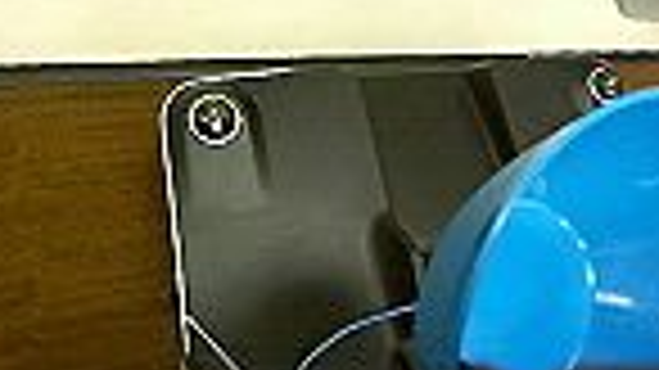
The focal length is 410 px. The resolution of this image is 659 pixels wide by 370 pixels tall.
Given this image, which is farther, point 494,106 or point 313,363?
point 494,106

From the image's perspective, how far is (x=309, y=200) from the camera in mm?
441

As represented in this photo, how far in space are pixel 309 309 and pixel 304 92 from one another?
24.1 cm

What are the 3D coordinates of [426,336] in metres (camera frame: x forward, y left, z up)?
(0.148, -0.035, -0.055)

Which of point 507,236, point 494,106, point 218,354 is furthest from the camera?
point 494,106

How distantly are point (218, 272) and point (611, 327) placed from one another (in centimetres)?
32.5

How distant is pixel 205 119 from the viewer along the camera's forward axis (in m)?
0.434

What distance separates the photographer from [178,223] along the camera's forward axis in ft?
1.352

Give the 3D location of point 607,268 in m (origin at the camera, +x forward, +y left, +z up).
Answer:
(0.185, -0.129, -0.039)

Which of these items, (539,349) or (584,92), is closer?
(539,349)

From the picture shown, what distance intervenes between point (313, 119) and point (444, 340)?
1.186 feet

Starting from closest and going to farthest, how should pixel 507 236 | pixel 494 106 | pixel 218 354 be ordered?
pixel 507 236 < pixel 218 354 < pixel 494 106

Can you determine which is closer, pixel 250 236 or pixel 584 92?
pixel 250 236

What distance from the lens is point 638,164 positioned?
0.165 metres

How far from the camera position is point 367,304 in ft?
1.358

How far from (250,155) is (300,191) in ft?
0.216

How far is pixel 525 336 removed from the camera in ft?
0.585

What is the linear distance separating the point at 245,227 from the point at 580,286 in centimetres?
31.1

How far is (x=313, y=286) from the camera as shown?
41.3 cm

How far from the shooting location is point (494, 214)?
0.432 feet

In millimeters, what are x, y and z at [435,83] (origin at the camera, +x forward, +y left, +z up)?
(570, -149, 143)

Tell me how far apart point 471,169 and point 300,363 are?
0.318 m

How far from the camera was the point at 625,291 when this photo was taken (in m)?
0.184
